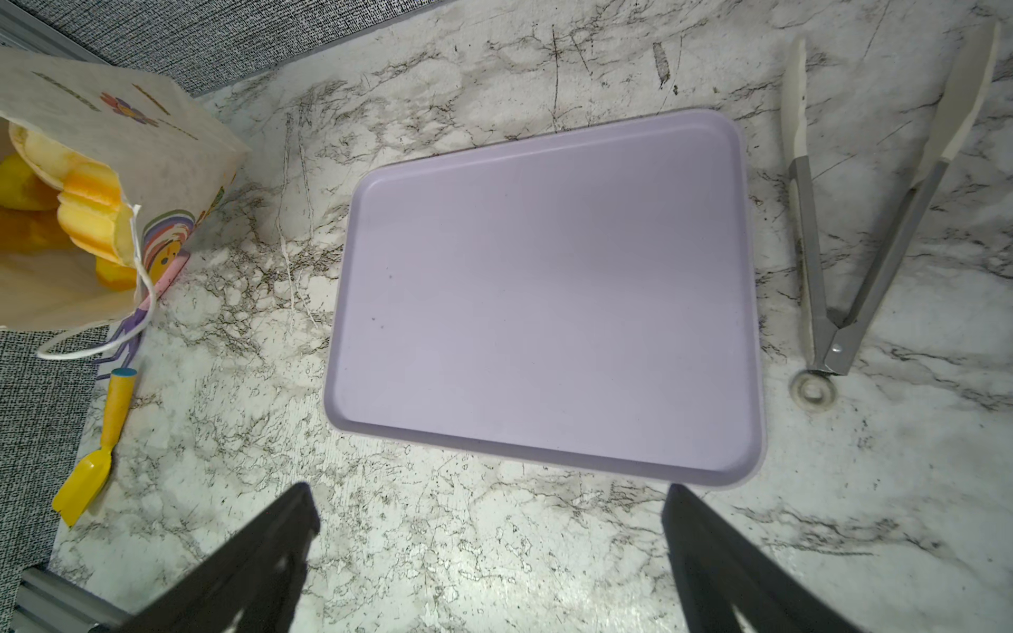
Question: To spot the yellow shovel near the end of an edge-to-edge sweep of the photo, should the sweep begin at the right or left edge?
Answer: right

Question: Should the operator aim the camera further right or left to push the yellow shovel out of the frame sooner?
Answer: right

